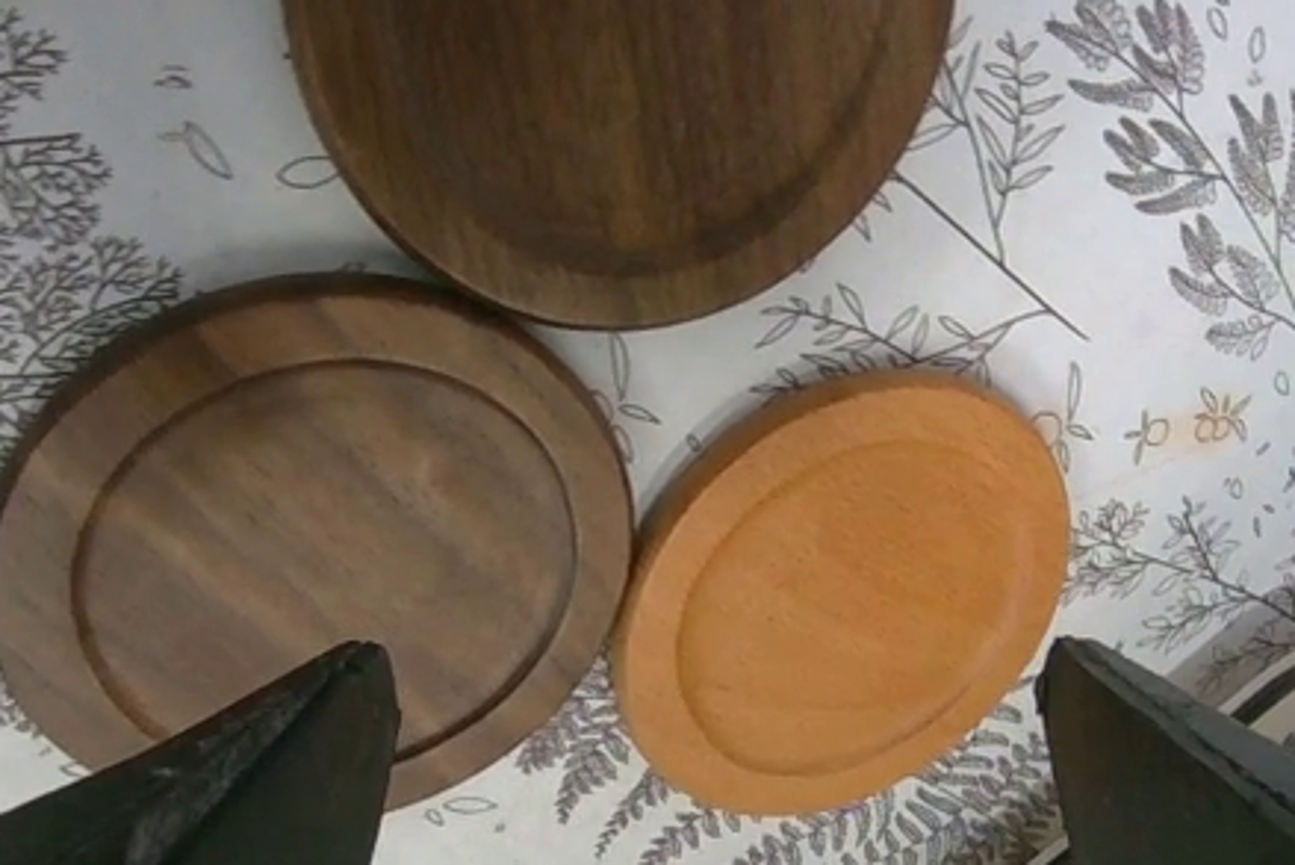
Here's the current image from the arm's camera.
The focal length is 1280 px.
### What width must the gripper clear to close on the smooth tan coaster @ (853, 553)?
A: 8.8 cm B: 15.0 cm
A

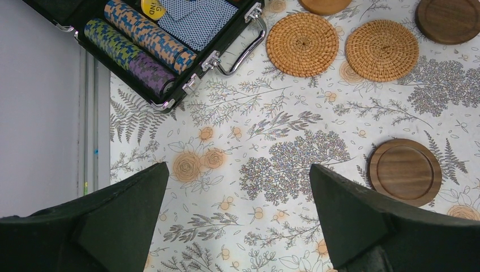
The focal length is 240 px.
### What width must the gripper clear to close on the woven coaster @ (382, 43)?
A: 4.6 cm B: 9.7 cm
B

